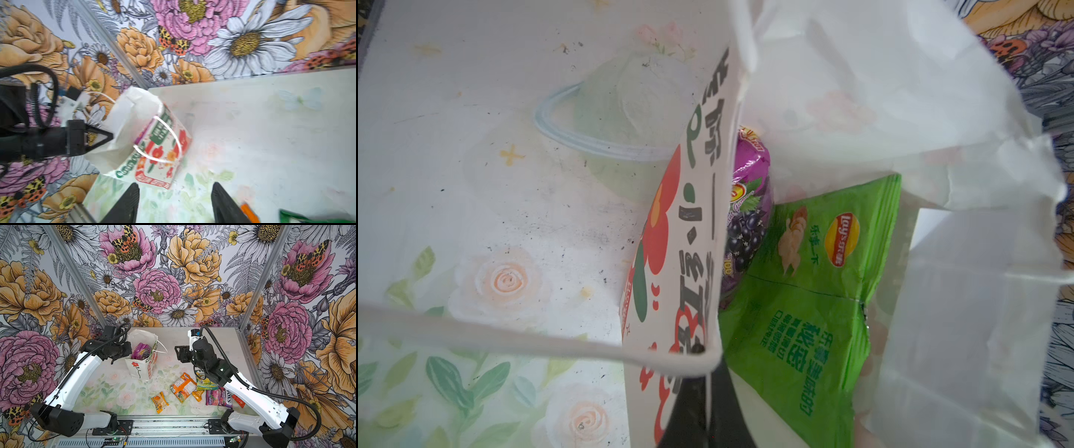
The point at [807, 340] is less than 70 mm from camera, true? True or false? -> false
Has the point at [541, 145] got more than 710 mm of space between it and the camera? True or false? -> false
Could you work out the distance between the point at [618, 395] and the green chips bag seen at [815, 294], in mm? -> 271 mm
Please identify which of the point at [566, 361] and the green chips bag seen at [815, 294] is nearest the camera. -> the green chips bag seen at [815, 294]
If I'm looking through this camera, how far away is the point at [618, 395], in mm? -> 303 mm
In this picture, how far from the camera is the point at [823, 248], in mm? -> 173 mm
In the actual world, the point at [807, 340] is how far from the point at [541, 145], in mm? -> 337 mm
